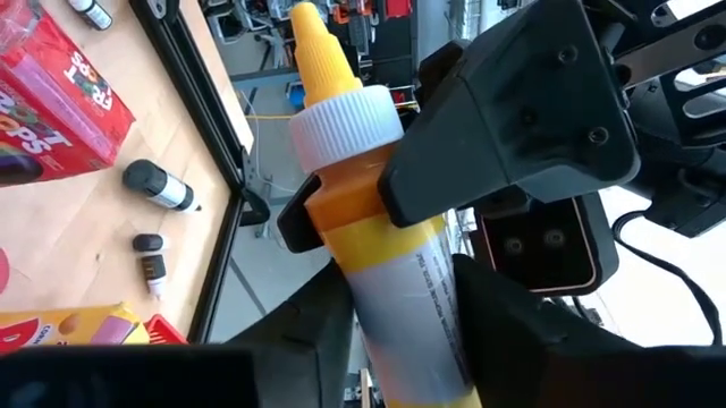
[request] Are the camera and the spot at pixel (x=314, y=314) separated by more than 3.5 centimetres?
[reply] yes
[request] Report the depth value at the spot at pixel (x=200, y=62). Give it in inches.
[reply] 20.9 inches
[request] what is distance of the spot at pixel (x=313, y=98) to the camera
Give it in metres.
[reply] 0.087 metres
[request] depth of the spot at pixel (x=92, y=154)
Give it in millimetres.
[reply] 185 millimetres
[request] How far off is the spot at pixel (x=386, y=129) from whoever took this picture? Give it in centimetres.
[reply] 8.5 centimetres
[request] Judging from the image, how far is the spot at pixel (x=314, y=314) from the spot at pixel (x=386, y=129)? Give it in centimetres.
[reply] 4.4 centimetres
